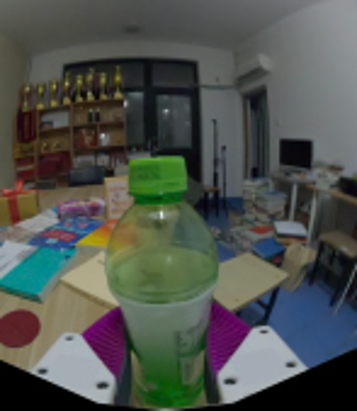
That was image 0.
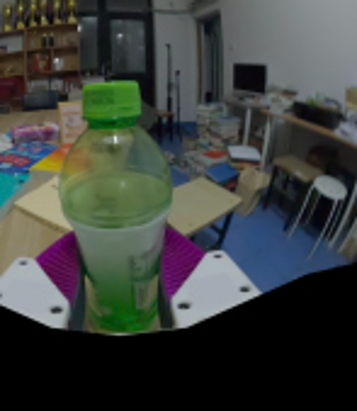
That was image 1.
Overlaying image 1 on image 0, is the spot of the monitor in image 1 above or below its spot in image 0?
above
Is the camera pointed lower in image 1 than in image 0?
yes
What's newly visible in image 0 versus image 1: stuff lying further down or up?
up
